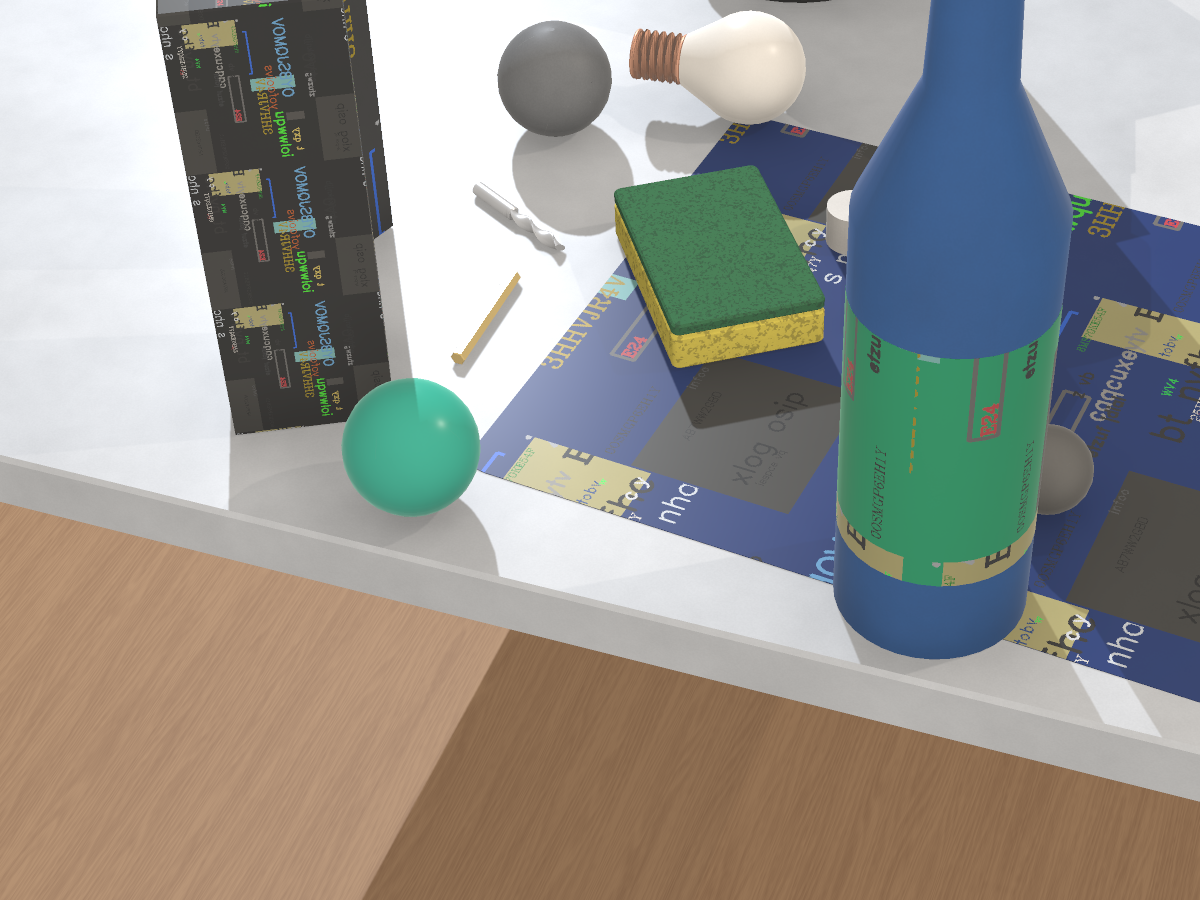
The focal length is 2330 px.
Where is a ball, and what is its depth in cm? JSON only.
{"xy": [554, 78], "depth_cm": 112.4}
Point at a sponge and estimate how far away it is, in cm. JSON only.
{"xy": [718, 266], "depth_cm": 103.9}
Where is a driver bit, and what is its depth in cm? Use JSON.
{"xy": [485, 317], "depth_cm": 104.9}
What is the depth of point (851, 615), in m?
0.903
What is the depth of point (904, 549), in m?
0.857
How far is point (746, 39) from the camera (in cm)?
112.7
